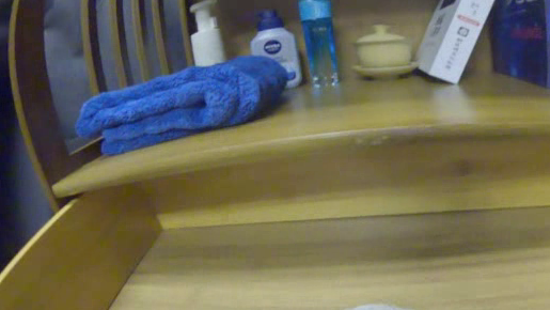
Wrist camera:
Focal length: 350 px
How far does the countertop at column 374, row 127 lie from the point of view of this shot?
[A] 20 centimeters [B] 14 centimeters
-> A
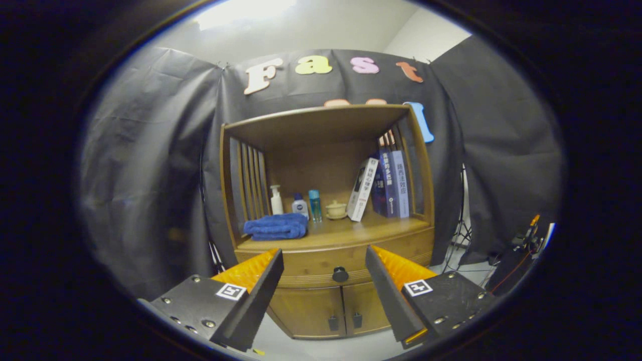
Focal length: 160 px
How far does the dark round knob at column 340, row 274 lie from the point of view of this shot?
[A] 33 centimeters [B] 62 centimeters
-> A
